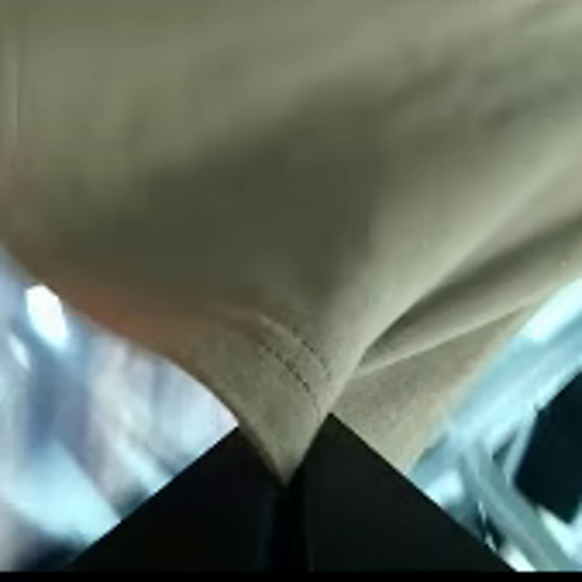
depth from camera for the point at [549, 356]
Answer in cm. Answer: 76.2 centimetres
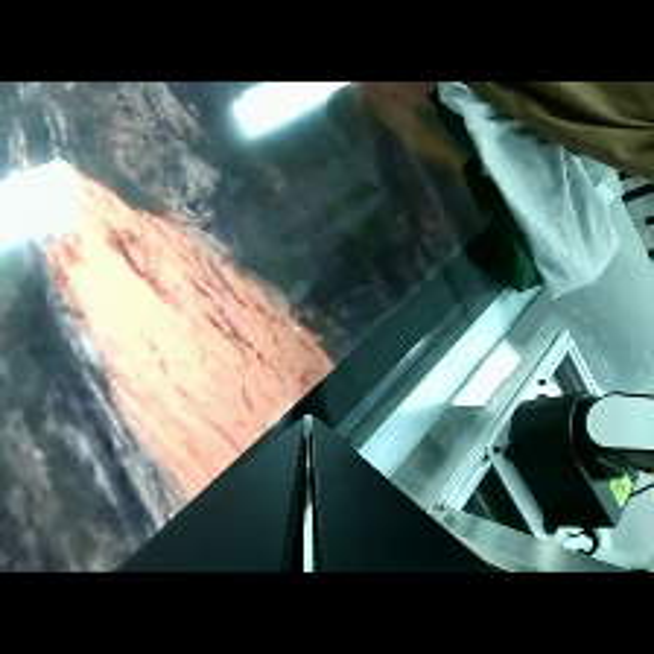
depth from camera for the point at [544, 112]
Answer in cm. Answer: 77.9 centimetres
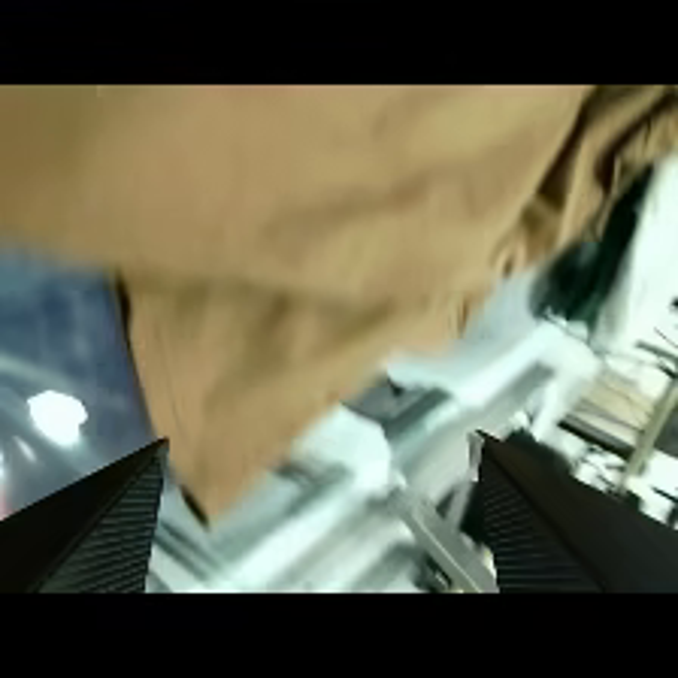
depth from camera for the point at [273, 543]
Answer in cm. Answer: 50.1 centimetres
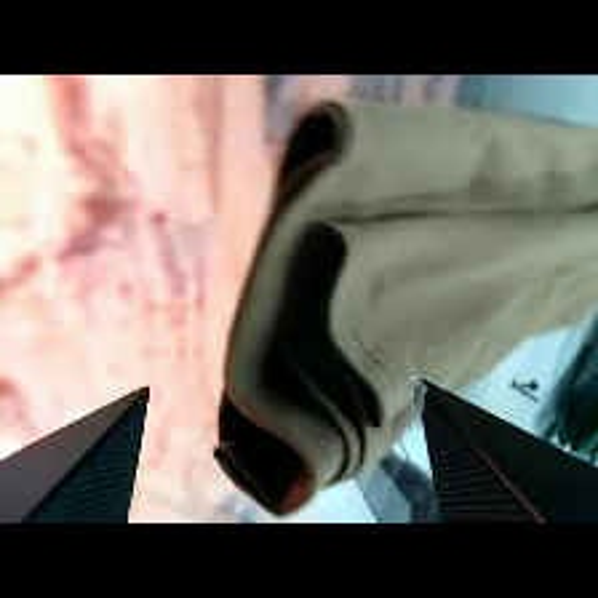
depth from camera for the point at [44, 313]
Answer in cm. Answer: 16.7 centimetres
